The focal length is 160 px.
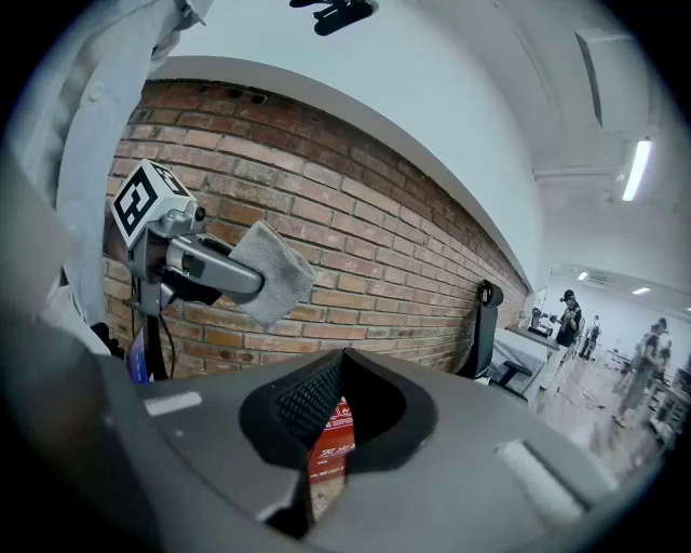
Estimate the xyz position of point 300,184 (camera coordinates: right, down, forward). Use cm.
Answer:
(-13.0, -24.8, 41.9)

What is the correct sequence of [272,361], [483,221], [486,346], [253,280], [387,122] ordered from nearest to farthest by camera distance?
[253,280] → [387,122] → [272,361] → [483,221] → [486,346]

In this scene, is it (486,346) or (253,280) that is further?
(486,346)

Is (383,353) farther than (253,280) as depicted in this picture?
Yes

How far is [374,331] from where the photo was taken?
0.62 metres

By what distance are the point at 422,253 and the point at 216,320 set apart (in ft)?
2.55

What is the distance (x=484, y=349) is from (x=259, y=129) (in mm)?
1526

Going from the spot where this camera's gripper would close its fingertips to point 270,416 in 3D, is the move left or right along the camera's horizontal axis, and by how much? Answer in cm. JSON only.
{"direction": "left", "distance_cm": 2.1}

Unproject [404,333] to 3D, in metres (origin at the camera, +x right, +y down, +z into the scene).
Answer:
(0.263, 0.281, 0.696)

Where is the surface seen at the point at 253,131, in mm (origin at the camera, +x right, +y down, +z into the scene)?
(-260, -391, 331)

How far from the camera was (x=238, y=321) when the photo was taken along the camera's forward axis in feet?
1.34

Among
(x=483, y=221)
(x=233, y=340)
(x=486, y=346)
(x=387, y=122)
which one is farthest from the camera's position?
(x=486, y=346)

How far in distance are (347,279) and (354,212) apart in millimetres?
217

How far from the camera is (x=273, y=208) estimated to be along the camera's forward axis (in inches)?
15.90

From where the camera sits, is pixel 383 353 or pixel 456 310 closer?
pixel 383 353

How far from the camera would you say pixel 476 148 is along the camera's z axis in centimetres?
51.5

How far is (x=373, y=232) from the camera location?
540 millimetres

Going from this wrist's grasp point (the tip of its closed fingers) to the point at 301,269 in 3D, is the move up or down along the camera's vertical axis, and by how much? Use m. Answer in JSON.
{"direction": "up", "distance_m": 0.055}

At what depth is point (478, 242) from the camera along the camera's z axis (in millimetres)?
867

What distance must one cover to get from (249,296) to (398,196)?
58.1cm

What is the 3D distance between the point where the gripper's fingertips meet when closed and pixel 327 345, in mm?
485

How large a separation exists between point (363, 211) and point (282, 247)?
0.40 m

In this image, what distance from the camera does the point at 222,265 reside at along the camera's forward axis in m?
0.14

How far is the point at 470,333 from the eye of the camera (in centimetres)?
104.7

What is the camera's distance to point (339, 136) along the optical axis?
1.413 feet

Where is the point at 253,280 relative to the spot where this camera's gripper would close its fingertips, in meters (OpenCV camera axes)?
(-0.095, -0.044, 0.058)
